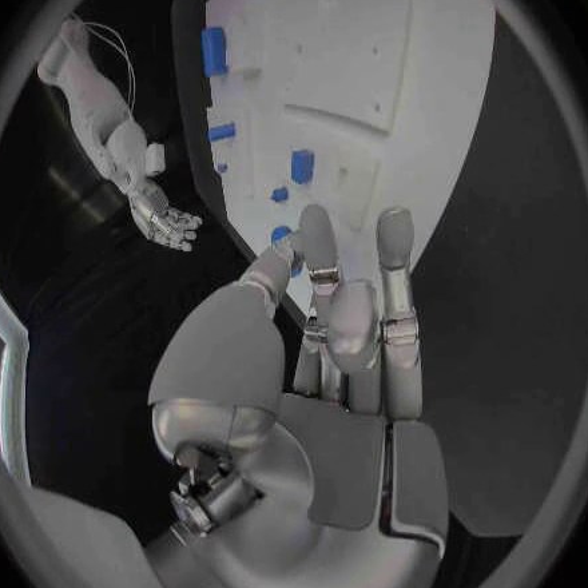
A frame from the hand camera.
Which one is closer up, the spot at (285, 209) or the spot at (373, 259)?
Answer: the spot at (373, 259)
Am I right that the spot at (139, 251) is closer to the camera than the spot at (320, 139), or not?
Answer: nope
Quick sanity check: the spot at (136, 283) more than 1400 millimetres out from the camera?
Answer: nope
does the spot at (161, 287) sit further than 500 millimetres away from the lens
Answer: yep
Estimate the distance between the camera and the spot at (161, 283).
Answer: 778 millimetres
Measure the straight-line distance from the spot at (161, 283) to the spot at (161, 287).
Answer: 24 millimetres
